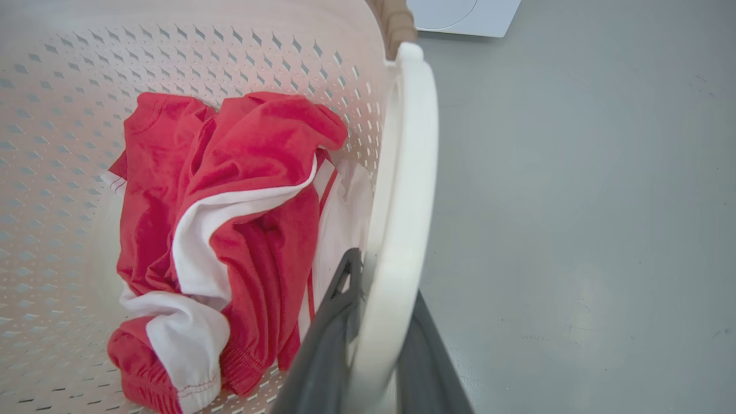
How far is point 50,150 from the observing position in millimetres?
190
